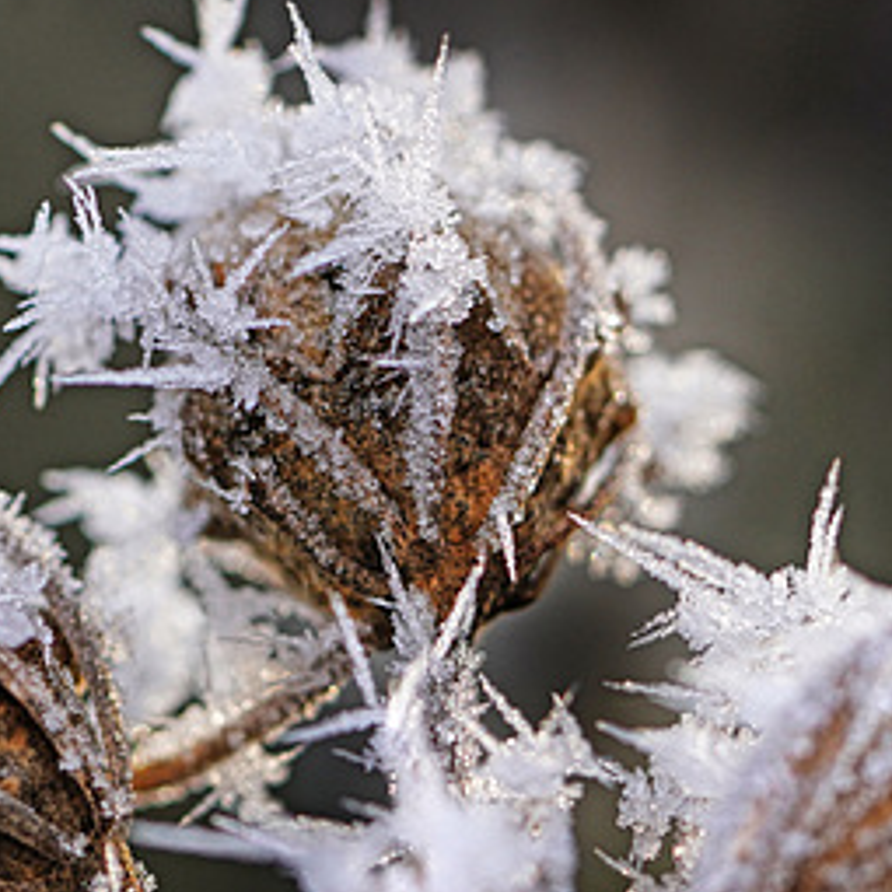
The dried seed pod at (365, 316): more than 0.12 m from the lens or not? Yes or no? no
